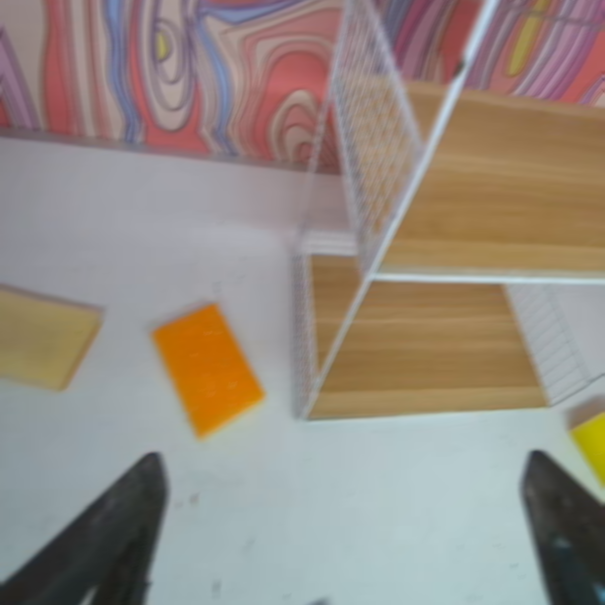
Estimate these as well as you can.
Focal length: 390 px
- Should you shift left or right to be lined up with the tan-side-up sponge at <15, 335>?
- left
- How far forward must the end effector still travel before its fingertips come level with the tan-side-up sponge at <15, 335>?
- 236 millimeters
